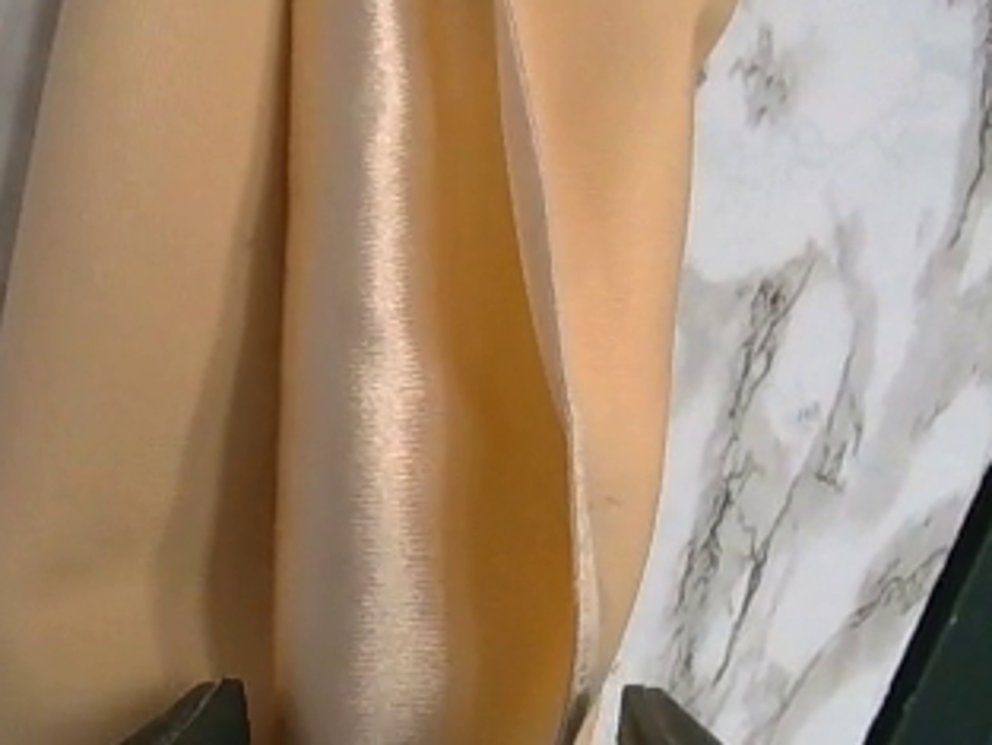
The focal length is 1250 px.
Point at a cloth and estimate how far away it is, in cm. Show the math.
Pixel: (324, 448)
Endpoints: (13, 258), (666, 371)
Size in the image = √((666 - 13)² + (371 - 258)²) = 663 px
Real size ≈ 8.1 cm
Depth = focal length · real size / size in the image = 1250 · 8.1 / 663 = 15.3 cm
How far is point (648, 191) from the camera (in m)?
0.160
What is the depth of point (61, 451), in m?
0.138
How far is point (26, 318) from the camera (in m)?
0.137
